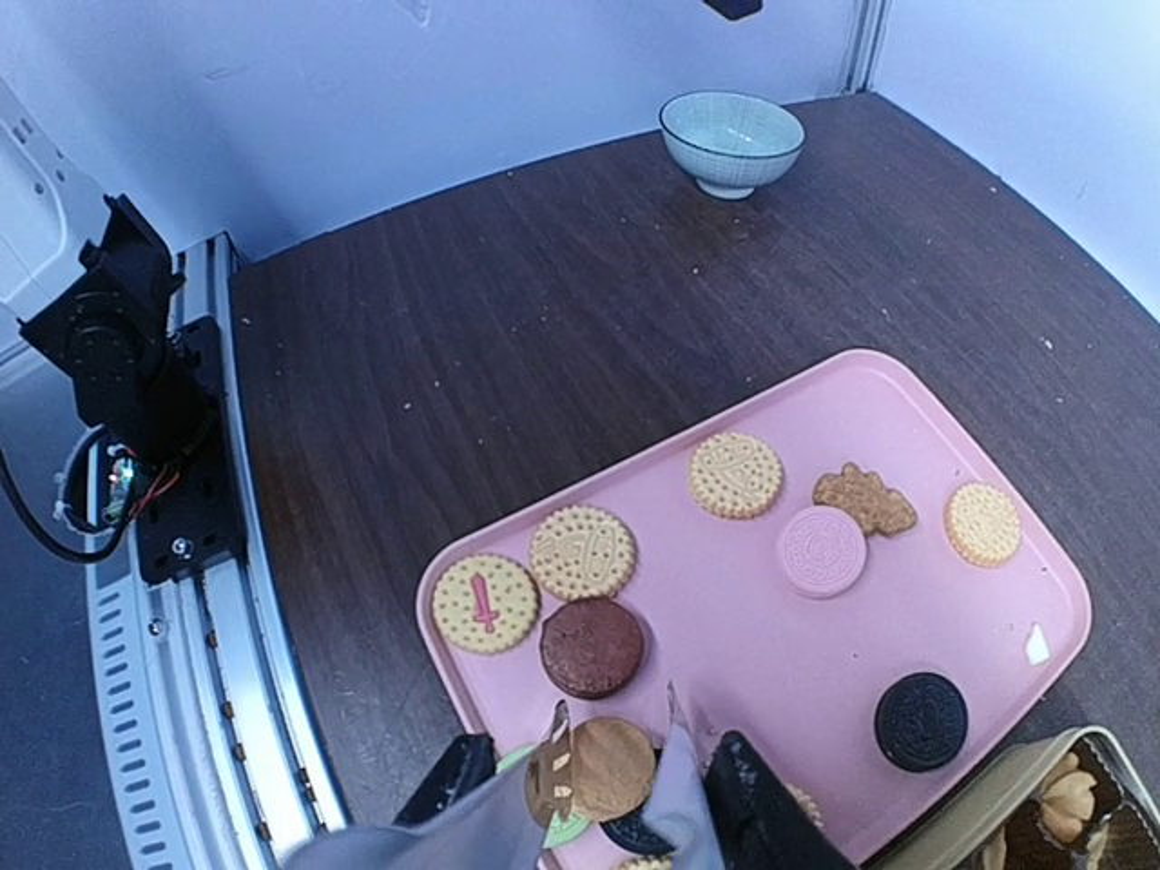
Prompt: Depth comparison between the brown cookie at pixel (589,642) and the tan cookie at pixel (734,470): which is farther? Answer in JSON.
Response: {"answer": "tan cookie"}

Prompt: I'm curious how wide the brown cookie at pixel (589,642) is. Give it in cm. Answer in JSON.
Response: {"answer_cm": 4.4}

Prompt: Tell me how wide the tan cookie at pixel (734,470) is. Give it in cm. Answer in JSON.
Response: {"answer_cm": 4.8}

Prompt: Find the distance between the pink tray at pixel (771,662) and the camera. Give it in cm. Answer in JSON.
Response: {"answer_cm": 25.6}

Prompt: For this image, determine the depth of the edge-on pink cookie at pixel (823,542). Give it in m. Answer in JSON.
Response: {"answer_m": 0.277}

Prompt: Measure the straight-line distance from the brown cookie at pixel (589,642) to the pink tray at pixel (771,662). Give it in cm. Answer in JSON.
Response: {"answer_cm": 8.4}

